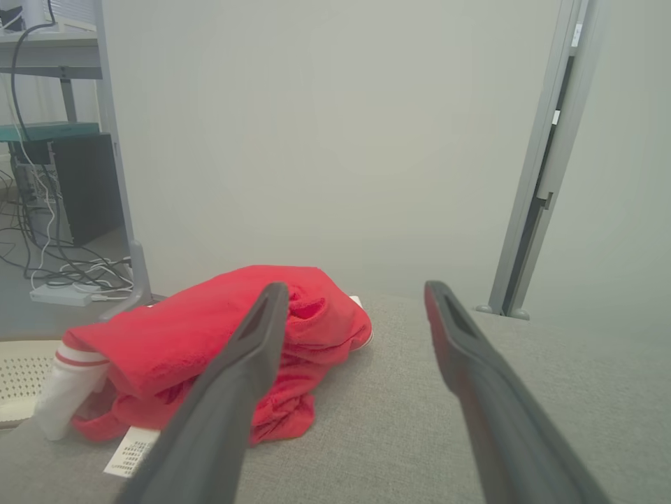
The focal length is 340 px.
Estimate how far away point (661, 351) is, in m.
0.417
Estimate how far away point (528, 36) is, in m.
0.583
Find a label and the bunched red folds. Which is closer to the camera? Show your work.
Label: at (132, 451), depth ≈ 21.7 cm
Bunched red folds: at (292, 413), depth ≈ 26.3 cm
Compare the depths: 21.7 < 26.3
Closer to the camera: label
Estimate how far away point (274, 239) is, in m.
0.852
